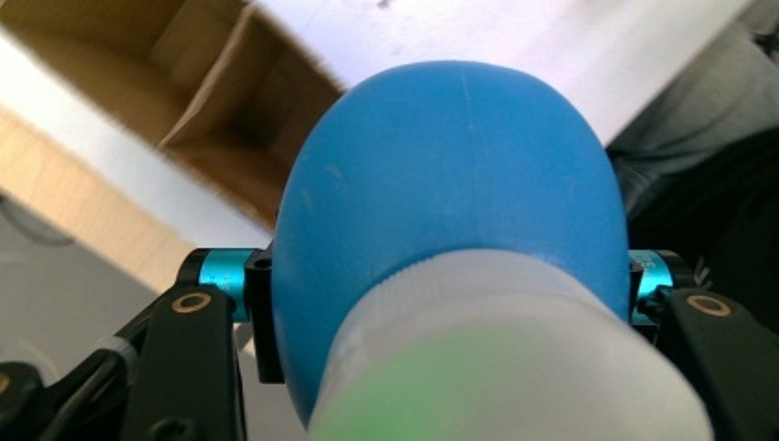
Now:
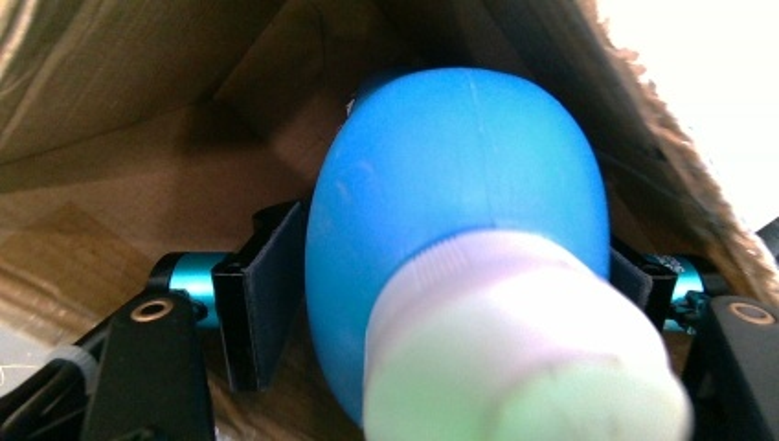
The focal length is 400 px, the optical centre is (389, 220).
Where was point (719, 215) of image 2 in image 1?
moved
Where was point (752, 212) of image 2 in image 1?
hidden
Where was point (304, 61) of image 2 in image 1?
[284, 105]
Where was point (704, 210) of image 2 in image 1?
moved
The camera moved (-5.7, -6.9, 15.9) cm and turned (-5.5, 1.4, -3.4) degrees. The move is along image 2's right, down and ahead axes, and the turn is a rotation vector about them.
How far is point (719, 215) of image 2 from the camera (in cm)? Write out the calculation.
In image 1: it moved, so can't triangulate
Depth by eye ~ 7.1 cm
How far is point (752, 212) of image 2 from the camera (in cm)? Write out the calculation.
In image 1: hidden, so can't triangulate
Depth by eye ~ 26.4 cm
